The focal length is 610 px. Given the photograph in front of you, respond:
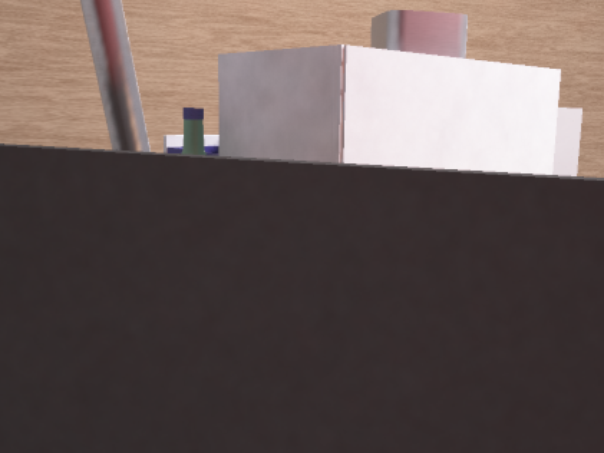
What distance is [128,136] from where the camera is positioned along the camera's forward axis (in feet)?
2.591

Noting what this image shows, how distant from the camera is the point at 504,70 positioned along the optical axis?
926mm

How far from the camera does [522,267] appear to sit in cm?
44.3

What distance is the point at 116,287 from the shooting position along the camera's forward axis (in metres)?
0.583

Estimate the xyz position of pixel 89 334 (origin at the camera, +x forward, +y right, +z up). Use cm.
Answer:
(60.5, -20.1, -10.2)

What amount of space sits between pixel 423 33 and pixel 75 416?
745mm

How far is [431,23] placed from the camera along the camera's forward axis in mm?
980

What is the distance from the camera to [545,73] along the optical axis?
1001 mm

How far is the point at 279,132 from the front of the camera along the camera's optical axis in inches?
33.14

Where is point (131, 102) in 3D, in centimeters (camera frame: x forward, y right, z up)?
(77.8, -21.2, 15.5)

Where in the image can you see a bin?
(421, 32)

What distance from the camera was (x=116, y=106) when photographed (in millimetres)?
773
